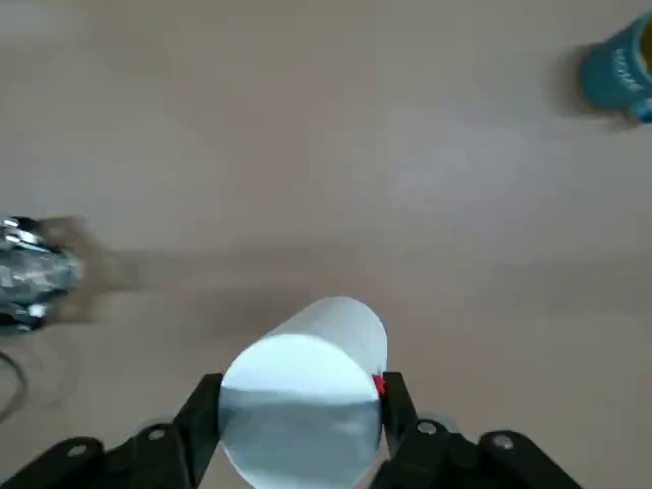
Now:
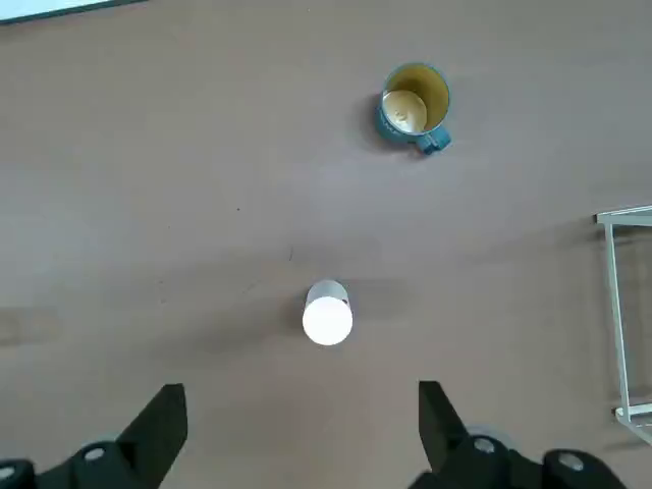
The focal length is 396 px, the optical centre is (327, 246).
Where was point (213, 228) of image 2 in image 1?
[367, 186]
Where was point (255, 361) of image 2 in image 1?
[393, 346]
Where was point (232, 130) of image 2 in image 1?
[407, 74]
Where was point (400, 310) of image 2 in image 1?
[575, 309]
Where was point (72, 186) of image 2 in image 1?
[212, 120]
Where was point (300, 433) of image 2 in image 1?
hidden
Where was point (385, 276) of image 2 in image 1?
[563, 267]
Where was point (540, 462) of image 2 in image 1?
on the gripper
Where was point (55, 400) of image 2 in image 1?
[160, 360]
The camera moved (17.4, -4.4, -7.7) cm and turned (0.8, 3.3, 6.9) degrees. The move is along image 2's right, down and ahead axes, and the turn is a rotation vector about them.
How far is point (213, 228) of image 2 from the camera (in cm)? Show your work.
In image 1: (367, 186)
Lens distortion: small
Corrected for the turn = (367, 186) rotated by (-0.8, -3.3, -6.9) degrees = (337, 189)
Disparity in x = 337 - 213 = 124 px
Pixels from centre = 337 - 327 = 10 px
Depth = (focal length * move right - pixels from centre * move ahead) / disparity = (396 * 17.4 - 10 * (-7.7)) / 124 = (6890.4 - (-77)) / 124 = 6967.4 / 124 = 56.2 cm
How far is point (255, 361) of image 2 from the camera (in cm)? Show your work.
In image 1: (393, 346)
Lens distortion: small
Corrected for the turn = (393, 346) rotated by (-0.8, -3.3, -6.9) degrees = (382, 344)
Disparity in x = 382 - 255 = 127 px
Pixels from centre = 382 - 327 = 55 px
Depth = (focal length * move right - pixels from centre * move ahead) / disparity = (396 * 17.4 - 55 * (-7.7)) / 127 = (6890.4 - (-423.5)) / 127 = 7313.9 / 127 = 57.6 cm
